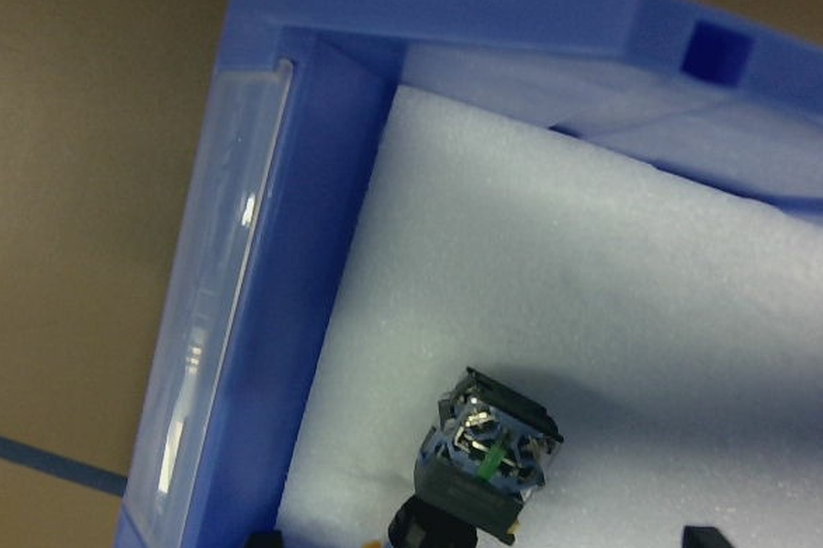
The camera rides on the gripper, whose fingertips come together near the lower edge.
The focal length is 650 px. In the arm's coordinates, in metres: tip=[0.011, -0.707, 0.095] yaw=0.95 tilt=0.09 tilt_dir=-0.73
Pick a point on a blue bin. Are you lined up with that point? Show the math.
Blue bin: at (642, 72)
Spot straight below the gripper: (467, 459)
Offset right in the image: about 0.027 m
Offset up in the image: about 0.107 m
Image right, in the arm's axes = (cos(yaw), sin(yaw)) = (cos(0.95), sin(0.95)) = (0.582, 0.813)
Image up, in the arm's axes = (-sin(yaw), cos(yaw)) = (-0.813, 0.582)
Move = offset right * image right + offset up * image up = 0.027 * (0.582, 0.813) + 0.107 * (-0.813, 0.582) = (-0.071, 0.084) m
Goal = tip + move = (0.011, -0.707) + (-0.071, 0.084) = (-0.060, -0.623) m
Length of the move = sqrt((-0.071)^2 + 0.084^2) = 0.110 m
Lined up (within 0.02 m)? 0.110 >= 0.02, so no
